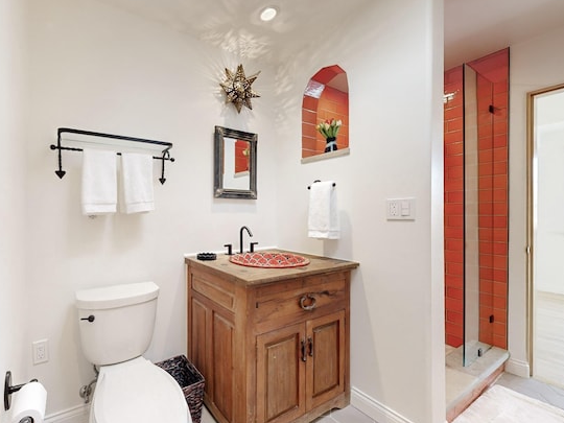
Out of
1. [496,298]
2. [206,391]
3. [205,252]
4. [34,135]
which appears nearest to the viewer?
[34,135]

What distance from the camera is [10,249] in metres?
1.08

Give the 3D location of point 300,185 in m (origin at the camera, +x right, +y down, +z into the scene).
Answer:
(0.14, -0.20, 2.25)

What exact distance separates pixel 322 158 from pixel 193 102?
39.7 inches

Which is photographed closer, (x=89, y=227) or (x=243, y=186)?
(x=89, y=227)

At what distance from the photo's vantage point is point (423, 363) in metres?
1.53

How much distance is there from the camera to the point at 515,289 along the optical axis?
2.36 m

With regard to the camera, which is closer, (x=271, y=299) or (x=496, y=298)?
(x=271, y=299)

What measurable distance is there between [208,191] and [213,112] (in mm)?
599

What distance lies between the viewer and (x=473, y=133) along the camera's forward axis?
8.27 feet

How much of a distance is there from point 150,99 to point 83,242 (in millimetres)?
1000

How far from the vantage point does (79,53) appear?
1.58 m

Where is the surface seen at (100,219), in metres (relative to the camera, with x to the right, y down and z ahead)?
(-1.09, 0.05, 1.63)

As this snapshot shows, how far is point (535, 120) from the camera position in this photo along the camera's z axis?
230cm

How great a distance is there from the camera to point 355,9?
1847 millimetres

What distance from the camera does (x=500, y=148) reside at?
243cm

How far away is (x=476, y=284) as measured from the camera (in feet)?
8.16

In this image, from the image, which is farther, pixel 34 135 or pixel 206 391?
pixel 206 391

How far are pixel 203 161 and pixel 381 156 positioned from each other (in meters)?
1.21

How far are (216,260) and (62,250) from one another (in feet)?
2.87

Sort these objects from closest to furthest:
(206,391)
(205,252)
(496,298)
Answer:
1. (206,391)
2. (205,252)
3. (496,298)

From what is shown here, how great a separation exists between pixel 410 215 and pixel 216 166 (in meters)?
1.33

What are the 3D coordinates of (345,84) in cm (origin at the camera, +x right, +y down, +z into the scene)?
(59, -120, 274)
